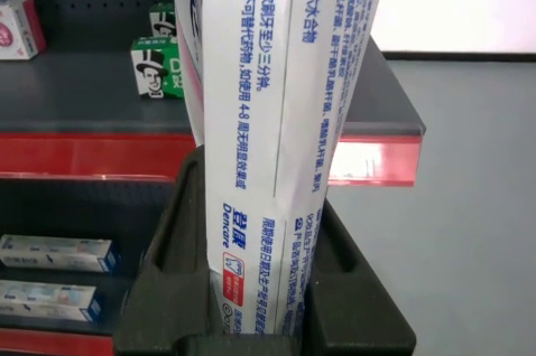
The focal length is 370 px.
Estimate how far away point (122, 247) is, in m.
0.719
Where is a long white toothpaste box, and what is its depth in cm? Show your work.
Pixel: (2, 297)
Edge pixels: (31, 316), (33, 282)
Span in pixels = √((33 − 31)² + (316 − 282)²) = 34 px
True span ≈ 5.6 cm
Depth = focal length × true span ÷ span in pixels = 370 × 5.6 ÷ 34 = 60.9 cm
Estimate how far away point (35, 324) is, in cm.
62.6
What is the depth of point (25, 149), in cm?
32.9
